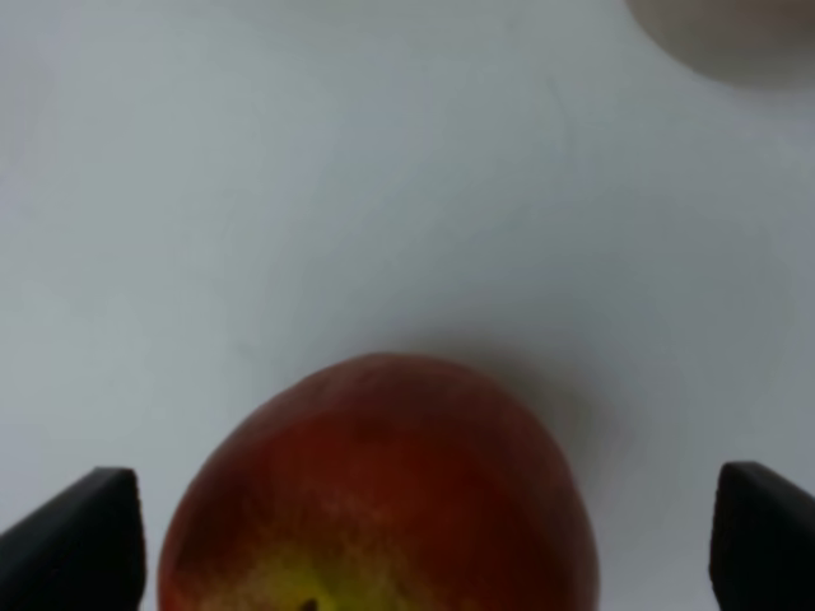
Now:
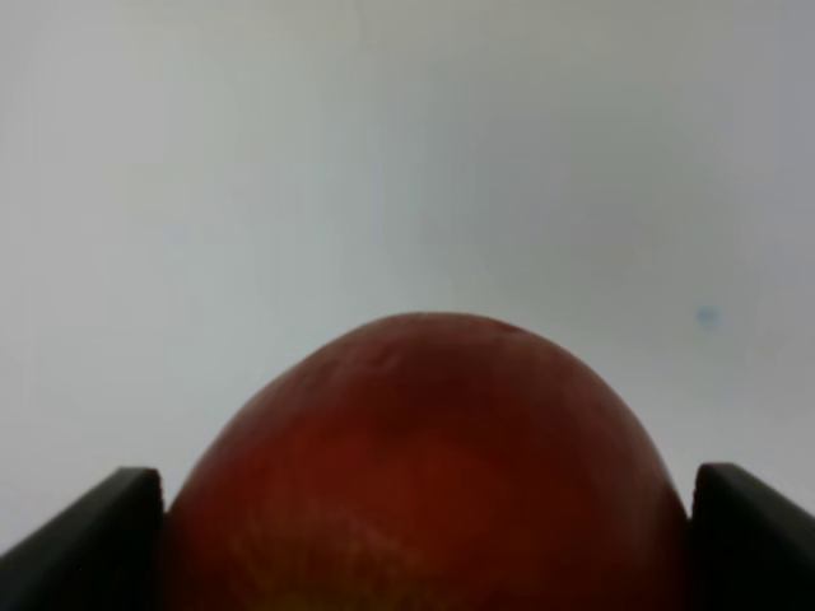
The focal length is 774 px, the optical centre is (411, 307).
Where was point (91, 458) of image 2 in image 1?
out of view
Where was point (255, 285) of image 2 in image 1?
hidden
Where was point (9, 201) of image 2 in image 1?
[70, 299]
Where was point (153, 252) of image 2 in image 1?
[253, 384]
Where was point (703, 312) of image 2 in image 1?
out of view
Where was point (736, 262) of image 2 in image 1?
out of view
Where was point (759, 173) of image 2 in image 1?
out of view
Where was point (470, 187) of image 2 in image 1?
[696, 351]
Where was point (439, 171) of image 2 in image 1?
[657, 325]
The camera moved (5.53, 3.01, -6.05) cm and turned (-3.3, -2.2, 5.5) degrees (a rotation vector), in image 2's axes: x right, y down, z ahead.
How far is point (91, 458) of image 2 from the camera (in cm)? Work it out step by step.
Match in image 1: out of view, so can't triangulate
Depth ≈ 28.7 cm
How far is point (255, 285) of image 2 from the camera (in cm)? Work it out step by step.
Match in image 1: hidden, so can't triangulate
Depth ≈ 25.9 cm
